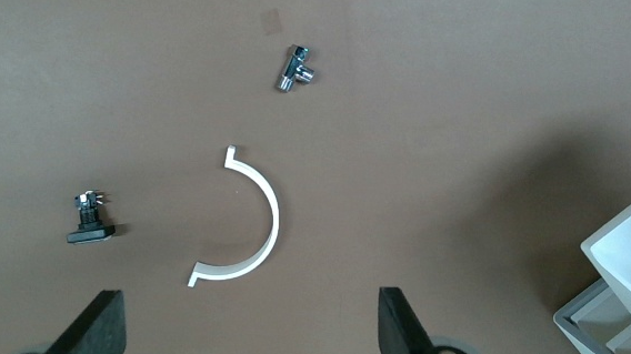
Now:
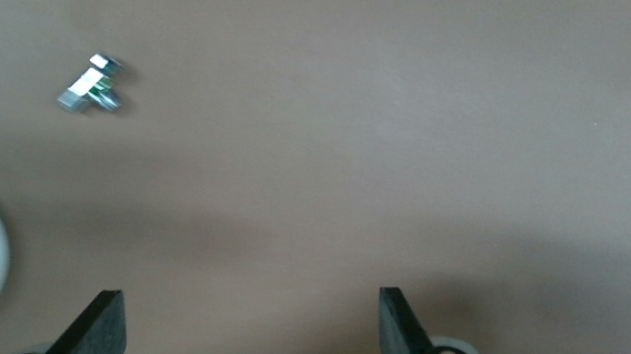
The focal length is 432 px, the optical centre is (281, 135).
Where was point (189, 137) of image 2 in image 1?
[364, 80]
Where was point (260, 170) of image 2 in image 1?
[420, 85]
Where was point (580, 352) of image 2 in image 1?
out of view
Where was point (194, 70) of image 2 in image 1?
[352, 33]
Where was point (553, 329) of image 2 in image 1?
out of view
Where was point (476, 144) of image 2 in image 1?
[572, 8]
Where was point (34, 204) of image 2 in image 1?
[282, 160]
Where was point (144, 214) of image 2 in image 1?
[353, 142]
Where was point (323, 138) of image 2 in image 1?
[456, 46]
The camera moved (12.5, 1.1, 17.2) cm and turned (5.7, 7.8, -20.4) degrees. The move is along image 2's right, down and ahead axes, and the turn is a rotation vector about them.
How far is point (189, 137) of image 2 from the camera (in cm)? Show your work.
Same point in image 1: (364, 80)
Lens distortion: small
Corrected for the turn = (364, 80) rotated by (-5.7, -7.8, 20.4) degrees = (311, 144)
Disparity in x = 311 - 189 = 122 px
Pixels from centre = 311 - 281 = 30 px
Depth = (focal length · move right - pixels from centre · move ahead) / disparity = (432 · 12.5 - 30 · 17.2) / 122 = (5400 - 516) / 122 = 4884 / 122 = 40.0 cm
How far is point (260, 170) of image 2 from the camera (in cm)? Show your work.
Same point in image 1: (420, 85)
Lens distortion: small
Corrected for the turn = (420, 85) rotated by (-5.7, -7.8, 20.4) degrees = (359, 168)
Disparity in x = 359 - 260 = 99 px
Pixels from centre = 359 - 281 = 78 px
Depth = (focal length · move right - pixels from centre · move ahead) / disparity = (432 · 12.5 - 78 · 17.2) / 99 = (5400 - 1341.6) / 99 = 4058.4 / 99 = 41.0 cm
